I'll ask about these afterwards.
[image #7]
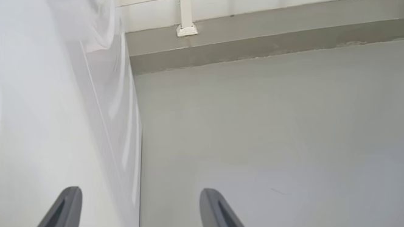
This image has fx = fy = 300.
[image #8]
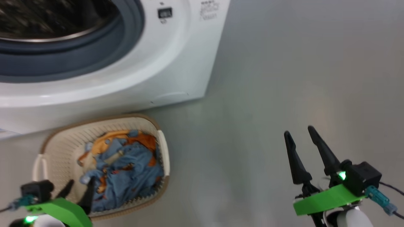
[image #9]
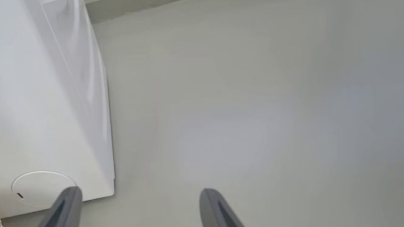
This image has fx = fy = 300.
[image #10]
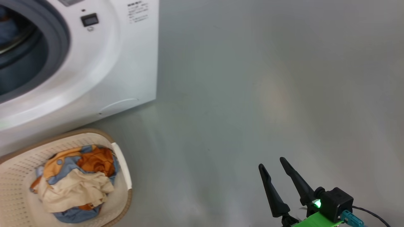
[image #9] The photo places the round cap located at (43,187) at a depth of 43.3 cm.
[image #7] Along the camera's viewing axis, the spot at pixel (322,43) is 111.1 cm out.
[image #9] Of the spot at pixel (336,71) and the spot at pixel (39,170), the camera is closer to the spot at pixel (39,170).
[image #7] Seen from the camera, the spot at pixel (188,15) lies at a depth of 107.5 cm.
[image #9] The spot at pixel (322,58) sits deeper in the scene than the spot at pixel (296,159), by 20.7 cm.
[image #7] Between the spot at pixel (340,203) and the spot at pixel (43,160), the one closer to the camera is the spot at pixel (43,160).
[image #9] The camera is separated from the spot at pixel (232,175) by 54.3 cm.
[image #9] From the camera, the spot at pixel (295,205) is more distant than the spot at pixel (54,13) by 13.5 cm.
